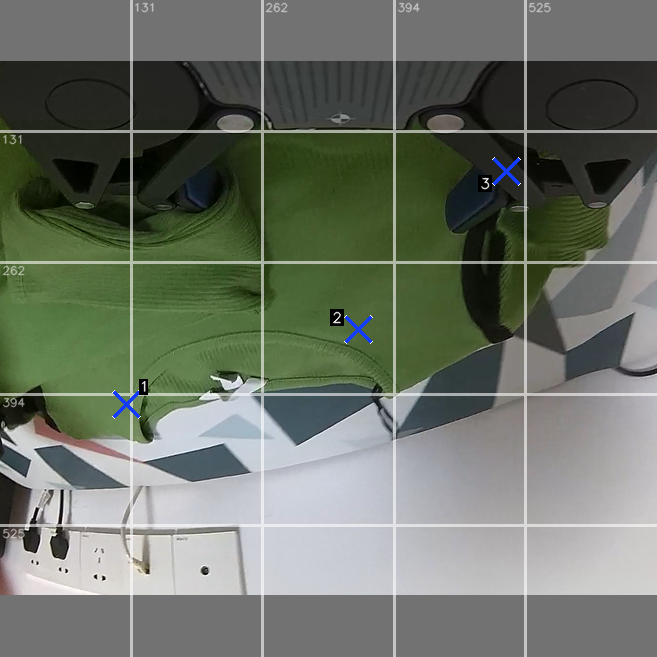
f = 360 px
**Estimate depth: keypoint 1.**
0.230 m.

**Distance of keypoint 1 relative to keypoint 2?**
0.177 m.

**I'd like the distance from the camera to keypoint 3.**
0.072 m.

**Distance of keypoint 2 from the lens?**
0.218 m.

